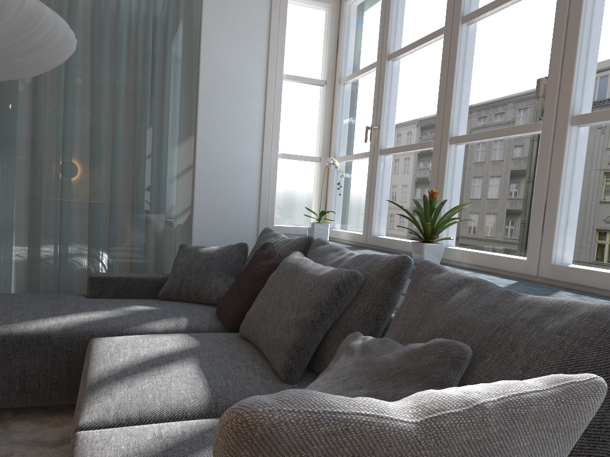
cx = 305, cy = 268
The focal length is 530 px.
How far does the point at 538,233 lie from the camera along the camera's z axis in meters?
1.89

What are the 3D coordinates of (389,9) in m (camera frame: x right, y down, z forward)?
(0.48, -1.47, 2.98)

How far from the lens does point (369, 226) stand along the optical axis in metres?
3.15

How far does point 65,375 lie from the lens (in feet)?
7.45

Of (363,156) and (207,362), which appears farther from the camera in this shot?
(363,156)

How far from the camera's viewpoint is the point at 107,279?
119 inches

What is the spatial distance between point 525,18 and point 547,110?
25274mm

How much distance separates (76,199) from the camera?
3245mm

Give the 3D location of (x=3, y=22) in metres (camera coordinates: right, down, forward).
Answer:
(-0.97, -0.79, 1.70)

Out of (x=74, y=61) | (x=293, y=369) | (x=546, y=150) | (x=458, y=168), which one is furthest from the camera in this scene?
(x=458, y=168)

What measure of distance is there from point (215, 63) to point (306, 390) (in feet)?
10.8

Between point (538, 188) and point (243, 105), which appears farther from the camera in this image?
point (243, 105)

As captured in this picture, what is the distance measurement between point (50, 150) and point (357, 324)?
2.39 meters

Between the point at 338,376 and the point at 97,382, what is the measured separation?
2.79 ft

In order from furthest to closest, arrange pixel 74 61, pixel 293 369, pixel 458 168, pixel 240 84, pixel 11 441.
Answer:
1. pixel 458 168
2. pixel 240 84
3. pixel 74 61
4. pixel 11 441
5. pixel 293 369

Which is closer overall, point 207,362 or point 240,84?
point 207,362

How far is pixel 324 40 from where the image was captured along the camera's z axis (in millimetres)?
38575

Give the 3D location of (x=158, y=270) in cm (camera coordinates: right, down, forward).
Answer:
(-97, 2, 347)

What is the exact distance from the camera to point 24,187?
3.14 m

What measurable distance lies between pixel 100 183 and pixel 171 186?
43 cm

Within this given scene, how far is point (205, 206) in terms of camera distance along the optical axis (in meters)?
3.52

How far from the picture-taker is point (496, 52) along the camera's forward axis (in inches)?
951

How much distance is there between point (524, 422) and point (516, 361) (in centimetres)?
49
